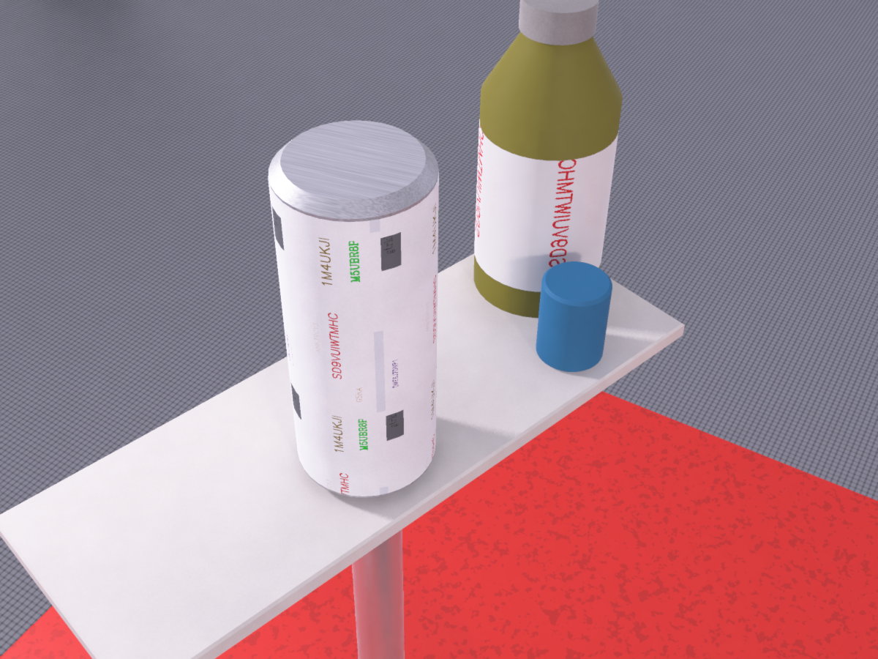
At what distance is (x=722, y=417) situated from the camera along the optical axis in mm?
1777

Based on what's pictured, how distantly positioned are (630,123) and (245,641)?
1.959m

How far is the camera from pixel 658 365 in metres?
1.865

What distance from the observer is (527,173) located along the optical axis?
0.447 m

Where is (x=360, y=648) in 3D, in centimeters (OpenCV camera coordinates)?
(-3.9, 15.7, 55.2)

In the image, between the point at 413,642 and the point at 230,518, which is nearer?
the point at 230,518

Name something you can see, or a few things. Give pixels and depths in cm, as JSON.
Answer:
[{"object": "cylinder", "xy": [573, 315], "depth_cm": 44.7}]

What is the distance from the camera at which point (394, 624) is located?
0.534 metres

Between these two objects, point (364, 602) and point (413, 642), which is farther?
point (413, 642)

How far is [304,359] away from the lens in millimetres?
375

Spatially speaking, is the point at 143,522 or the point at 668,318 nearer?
the point at 143,522

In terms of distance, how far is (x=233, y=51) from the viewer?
105.24 inches

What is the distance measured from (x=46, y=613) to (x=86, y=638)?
0.346 meters

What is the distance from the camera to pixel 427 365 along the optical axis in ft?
1.269

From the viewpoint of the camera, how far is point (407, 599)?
696 millimetres

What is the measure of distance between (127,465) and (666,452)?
0.460m

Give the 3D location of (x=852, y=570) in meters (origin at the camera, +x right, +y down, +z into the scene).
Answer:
(0.265, 0.154, 0.717)

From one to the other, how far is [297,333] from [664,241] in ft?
5.989
